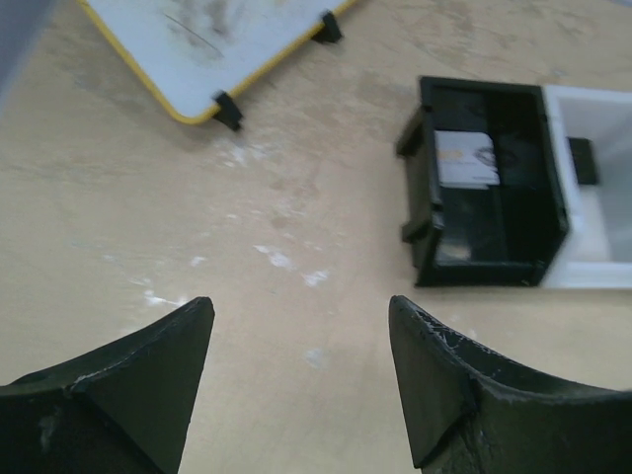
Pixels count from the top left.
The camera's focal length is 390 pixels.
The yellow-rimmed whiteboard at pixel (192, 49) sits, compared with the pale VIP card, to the left in the photo.
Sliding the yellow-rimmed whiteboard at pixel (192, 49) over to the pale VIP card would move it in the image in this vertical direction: down.
